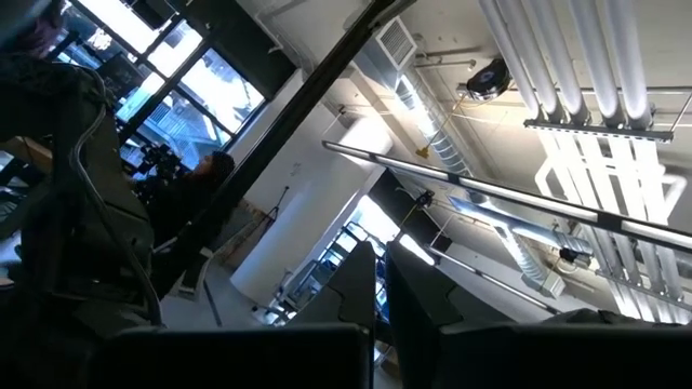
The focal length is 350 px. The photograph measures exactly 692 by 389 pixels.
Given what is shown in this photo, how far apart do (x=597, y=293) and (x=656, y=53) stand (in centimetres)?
376.9

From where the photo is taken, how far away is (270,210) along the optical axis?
5019 mm

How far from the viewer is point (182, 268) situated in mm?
631

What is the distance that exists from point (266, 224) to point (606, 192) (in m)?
4.002

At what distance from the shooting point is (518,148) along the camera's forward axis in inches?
135.52

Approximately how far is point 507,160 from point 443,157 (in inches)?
25.95

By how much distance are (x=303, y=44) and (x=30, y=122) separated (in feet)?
15.218

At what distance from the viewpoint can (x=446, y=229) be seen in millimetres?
5741

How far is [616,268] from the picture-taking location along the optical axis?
345.4cm

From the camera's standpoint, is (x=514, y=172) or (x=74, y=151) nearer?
(x=74, y=151)

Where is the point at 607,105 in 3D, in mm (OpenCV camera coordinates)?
(1374, -492, 1839)

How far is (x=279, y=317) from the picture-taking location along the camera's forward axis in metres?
4.725

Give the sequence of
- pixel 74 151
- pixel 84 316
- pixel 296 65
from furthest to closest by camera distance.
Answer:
pixel 296 65 > pixel 74 151 > pixel 84 316

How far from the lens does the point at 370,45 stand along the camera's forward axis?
2990mm

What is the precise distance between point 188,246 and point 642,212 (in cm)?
298.2

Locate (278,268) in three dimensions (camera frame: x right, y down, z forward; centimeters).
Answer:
(-97.7, 98.6, 489.7)

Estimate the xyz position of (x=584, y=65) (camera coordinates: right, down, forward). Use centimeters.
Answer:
(138.4, -77.8, 203.1)

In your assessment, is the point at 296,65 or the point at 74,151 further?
the point at 296,65

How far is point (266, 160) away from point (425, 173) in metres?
2.949

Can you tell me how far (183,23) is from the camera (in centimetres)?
415.8

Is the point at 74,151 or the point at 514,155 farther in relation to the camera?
the point at 514,155

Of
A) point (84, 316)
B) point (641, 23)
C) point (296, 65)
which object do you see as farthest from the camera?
point (296, 65)

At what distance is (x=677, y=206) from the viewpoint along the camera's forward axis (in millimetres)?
2726
